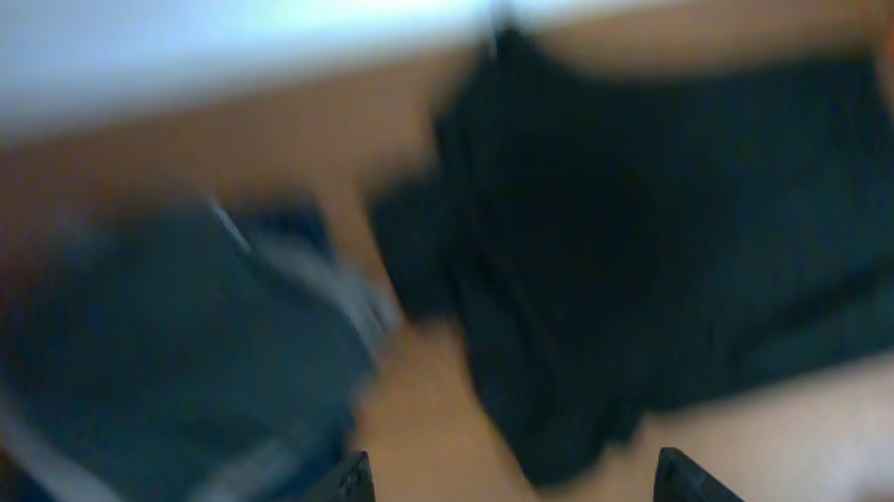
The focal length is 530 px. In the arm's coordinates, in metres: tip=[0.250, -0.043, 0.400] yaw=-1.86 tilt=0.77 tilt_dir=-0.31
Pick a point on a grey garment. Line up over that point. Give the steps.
Grey garment: pixel (187, 357)
Going straight down, the gripper lands at: (502, 464)
Offset right in the image ≈ -0.240 m
Offset up in the image ≈ 0.073 m
Image right, in the arm's axes = (cos(yaw), sin(yaw)) = (cos(-1.86), sin(-1.86)) = (-0.285, -0.958)
Image up, in the arm's axes = (-sin(yaw), cos(yaw)) = (0.958, -0.285)
Move = offset right × image right + offset up × image up = -0.240 × (-0.285, -0.958) + 0.073 × (0.958, -0.285) = (0.138, 0.209) m
Goal = tip + move = (0.250, -0.043) + (0.138, 0.209) = (0.388, 0.166) m
Distance to move = √(0.138² + 0.209²) = 0.250 m
Lined up already (within 0.02 m)? 0.250 ≥ 0.02, so no
